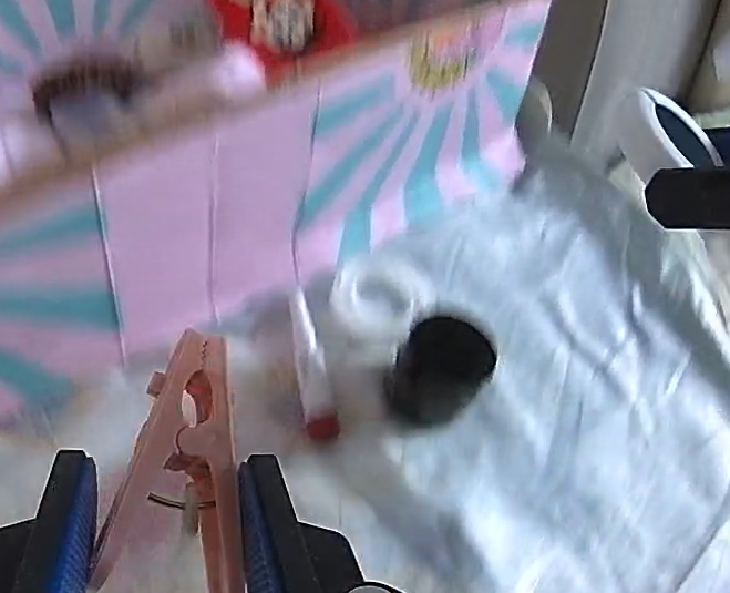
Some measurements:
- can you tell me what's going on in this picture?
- a gripper is holding a pinkish clothespin over a rumpled pale cloth, with a black cylindrical object, a white ring, a red-tipped white tube and a pink and teal striped box nearby.
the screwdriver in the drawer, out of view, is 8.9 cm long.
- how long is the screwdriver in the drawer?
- the screwdriver is 8.9 cm long.
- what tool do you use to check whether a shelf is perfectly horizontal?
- a spirit level
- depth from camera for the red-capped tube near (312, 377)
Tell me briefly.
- Around 27.8 cm.
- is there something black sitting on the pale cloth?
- yes, there is
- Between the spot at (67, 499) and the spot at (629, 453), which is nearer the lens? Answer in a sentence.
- The spot at (67, 499) is nearer the lens.
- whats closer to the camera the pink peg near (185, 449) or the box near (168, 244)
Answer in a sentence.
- I'd say the pink peg.
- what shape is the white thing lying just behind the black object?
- a ring
